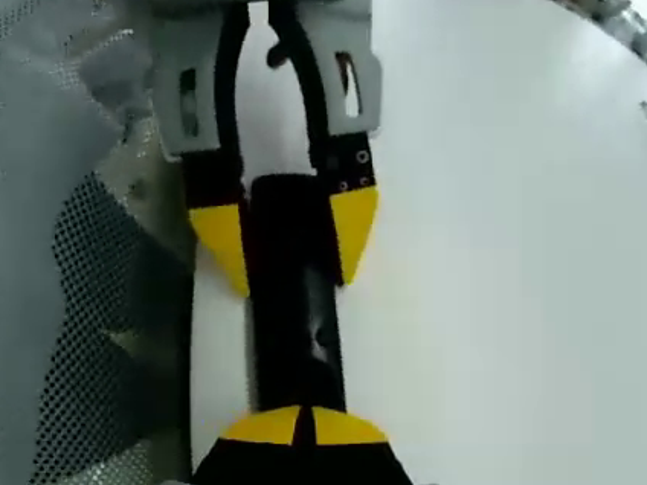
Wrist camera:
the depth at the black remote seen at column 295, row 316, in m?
0.131
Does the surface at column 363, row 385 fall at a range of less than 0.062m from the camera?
No.
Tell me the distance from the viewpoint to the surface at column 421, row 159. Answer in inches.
7.7
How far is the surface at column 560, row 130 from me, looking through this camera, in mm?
229
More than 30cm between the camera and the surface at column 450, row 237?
No.
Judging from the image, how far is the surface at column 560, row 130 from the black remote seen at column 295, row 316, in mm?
289
